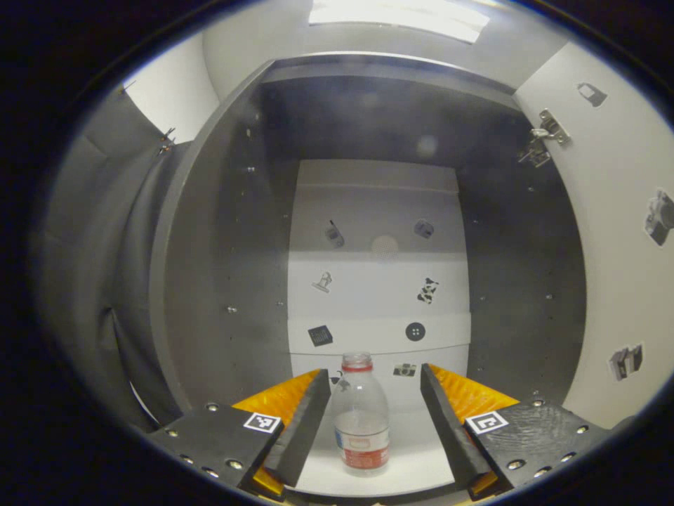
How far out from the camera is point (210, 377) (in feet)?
0.45

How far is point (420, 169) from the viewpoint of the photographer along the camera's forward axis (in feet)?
1.52

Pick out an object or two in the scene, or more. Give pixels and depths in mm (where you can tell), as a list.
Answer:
- cabinet door (629, 232)
- metal hinge (545, 131)
- bottle (362, 414): 167 mm

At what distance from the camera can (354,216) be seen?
444mm

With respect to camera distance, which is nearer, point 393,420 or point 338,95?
point 338,95

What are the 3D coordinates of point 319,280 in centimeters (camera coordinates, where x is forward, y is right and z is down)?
(41.4, -3.4, 5.8)

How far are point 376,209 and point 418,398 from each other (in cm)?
45.9

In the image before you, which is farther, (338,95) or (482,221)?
(482,221)

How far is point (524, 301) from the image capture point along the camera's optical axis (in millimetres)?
231

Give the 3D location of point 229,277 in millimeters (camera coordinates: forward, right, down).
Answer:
(206, -108, 26)

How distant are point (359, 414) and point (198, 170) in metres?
0.28

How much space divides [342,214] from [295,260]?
0.14m

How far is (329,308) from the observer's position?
40.1 centimetres

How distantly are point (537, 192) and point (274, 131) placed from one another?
0.39m

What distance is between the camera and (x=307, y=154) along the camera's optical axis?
0.46 meters

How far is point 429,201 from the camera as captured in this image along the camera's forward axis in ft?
1.47

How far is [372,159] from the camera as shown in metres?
0.47

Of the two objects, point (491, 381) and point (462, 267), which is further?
point (462, 267)
